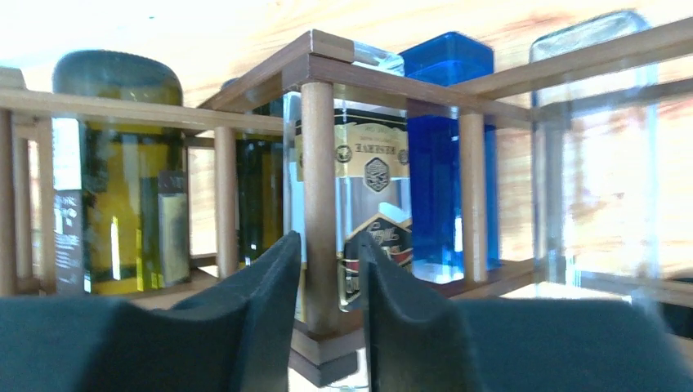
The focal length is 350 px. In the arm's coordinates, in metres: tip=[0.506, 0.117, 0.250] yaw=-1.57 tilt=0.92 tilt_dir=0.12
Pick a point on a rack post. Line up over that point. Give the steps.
Rack post: pixel (319, 164)
Going straight down, the gripper lands at: (328, 240)
Error right in the image ≈ -0.001 m
Error up in the image ≈ 0.031 m
Image right, in the arm's axes = (cos(yaw), sin(yaw)) = (cos(-1.57), sin(-1.57)) = (0.001, -1.000)
Image up, in the arm's axes = (-sin(yaw), cos(yaw)) = (1.000, 0.001)
Move = error right × image right + error up × image up = -0.001 × (0.001, -1.000) + 0.031 × (1.000, 0.001) = (0.031, 0.001) m
New position = tip + move = (0.506, 0.117) + (0.031, 0.001) = (0.537, 0.118) m
Length of the move = √(0.031² + 0.001²) = 0.031 m
Already lined up (within 0.02 m)? 0.031 ≥ 0.02, so no
